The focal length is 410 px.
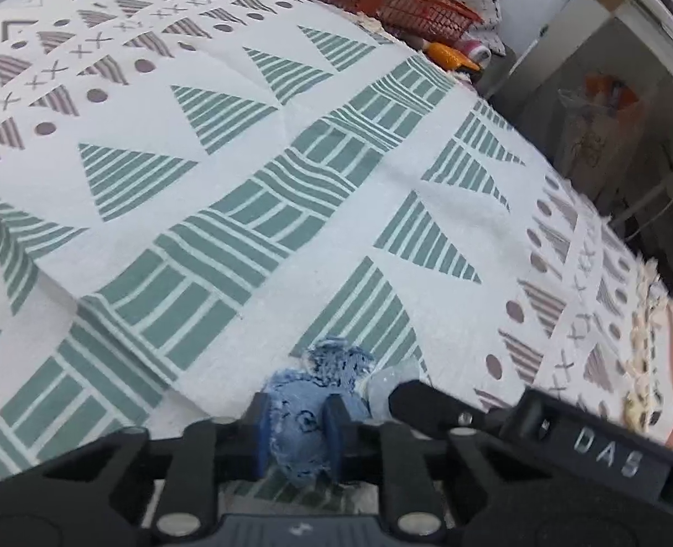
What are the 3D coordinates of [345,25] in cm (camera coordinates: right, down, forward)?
(1.5, -26.2, 37.9)

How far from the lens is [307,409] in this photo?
0.478ft

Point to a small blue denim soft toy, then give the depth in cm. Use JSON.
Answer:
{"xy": [299, 430], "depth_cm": 14.2}

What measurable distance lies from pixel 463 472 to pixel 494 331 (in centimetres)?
18.0

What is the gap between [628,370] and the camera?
290 mm

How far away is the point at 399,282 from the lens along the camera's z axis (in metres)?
0.226

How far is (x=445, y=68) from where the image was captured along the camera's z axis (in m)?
0.449

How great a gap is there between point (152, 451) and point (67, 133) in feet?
0.744

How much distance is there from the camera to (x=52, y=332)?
150mm

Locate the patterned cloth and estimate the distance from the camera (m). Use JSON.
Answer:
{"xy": [249, 203], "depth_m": 0.227}

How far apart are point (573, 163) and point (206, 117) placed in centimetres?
66.3

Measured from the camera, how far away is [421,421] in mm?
140

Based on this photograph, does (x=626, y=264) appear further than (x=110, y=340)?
Yes

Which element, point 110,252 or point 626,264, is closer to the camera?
point 110,252

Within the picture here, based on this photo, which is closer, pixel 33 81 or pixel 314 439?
pixel 314 439

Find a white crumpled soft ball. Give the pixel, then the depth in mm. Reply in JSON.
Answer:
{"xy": [385, 385], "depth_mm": 160}

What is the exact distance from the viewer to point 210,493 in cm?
6.5

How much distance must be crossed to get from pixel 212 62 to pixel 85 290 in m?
0.217

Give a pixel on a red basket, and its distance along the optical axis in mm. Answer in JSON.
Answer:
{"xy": [404, 15], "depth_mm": 418}

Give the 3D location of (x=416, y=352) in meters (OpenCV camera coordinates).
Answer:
(0.042, 0.040, 0.208)

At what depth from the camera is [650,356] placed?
314mm
